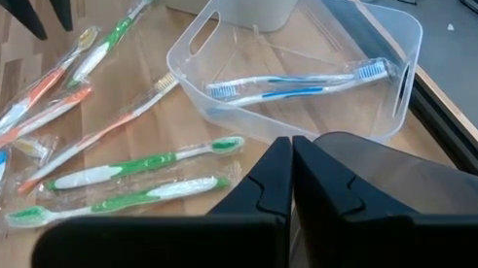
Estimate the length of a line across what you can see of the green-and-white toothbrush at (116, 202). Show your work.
Physical span ≈ 18.6 cm
Opposite edges: (7, 221), (229, 183)
Span in the image = √((229 − 7)² + (221 − 183)²) = 225 px
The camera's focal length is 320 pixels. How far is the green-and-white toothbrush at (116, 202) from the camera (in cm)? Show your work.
Distance from the camera = focal length × physical span / span in the image = 320 × 18.6 / 225 = 26.5 cm
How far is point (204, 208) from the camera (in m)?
0.268
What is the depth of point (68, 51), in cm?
39.0
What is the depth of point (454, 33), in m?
1.530
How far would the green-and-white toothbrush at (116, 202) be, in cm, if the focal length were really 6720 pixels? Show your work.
Distance from the camera = focal length × physical span / span in the image = 6720 × 18.6 / 225 = 555.5 cm
